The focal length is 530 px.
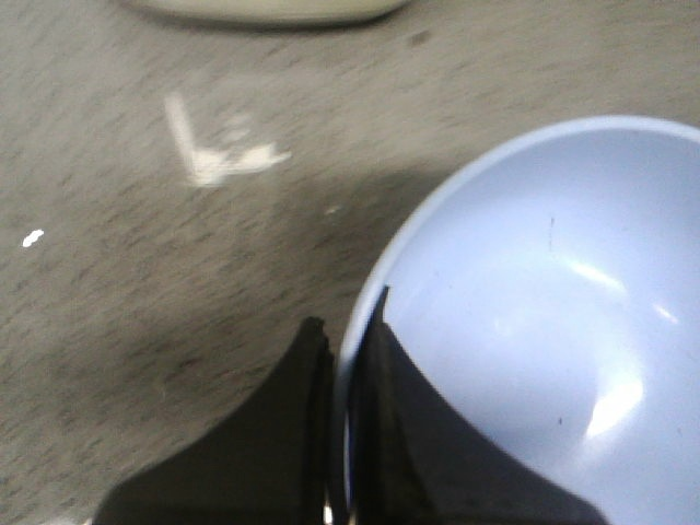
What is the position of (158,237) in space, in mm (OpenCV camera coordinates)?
(-74, 0, 207)

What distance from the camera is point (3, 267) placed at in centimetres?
19.4

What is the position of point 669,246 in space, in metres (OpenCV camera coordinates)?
(0.093, 0.002, 0.158)

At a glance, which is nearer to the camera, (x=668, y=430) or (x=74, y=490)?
(x=668, y=430)

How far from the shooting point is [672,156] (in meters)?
0.137

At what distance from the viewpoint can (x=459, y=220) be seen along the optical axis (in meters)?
0.148

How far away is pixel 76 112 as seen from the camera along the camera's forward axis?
21.2 cm

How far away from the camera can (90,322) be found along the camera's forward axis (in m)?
0.196

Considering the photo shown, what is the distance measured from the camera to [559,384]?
164 mm

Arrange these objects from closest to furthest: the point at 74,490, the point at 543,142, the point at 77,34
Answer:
1. the point at 543,142
2. the point at 74,490
3. the point at 77,34

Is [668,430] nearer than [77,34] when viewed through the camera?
Yes

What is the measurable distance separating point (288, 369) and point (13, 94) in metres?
0.180

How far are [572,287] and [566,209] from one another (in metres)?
0.026

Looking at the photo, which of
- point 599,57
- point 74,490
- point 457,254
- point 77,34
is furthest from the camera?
point 599,57

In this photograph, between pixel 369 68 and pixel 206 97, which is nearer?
pixel 206 97

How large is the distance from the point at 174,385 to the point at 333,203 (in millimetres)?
93

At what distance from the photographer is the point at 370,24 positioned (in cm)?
24.9

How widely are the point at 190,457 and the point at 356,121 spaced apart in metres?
0.189

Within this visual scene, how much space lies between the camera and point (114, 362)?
194 mm

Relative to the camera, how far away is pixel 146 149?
214mm

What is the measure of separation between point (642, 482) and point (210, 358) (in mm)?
147

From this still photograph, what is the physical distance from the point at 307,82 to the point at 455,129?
0.071 meters

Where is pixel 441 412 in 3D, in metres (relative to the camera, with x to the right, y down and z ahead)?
(0.014, 0.027, 0.083)
